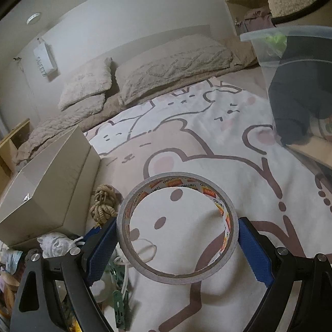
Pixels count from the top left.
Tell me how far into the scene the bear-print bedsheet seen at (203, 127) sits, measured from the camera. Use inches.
~13.8in.

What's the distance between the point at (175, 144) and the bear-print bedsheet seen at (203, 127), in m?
~0.078m.

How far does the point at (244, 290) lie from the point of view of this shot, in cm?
~9.9cm.

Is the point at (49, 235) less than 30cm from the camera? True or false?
True.

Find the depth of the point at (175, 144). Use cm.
~34.0cm.

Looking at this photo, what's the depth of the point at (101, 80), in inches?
~32.1in.

